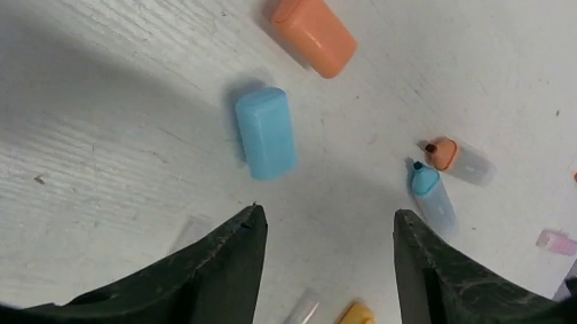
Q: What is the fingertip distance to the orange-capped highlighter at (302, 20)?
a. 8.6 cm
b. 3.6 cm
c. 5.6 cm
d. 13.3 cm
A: a.
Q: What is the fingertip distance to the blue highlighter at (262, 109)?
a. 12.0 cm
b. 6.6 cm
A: b.
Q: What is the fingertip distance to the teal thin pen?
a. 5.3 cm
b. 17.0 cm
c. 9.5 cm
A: b.
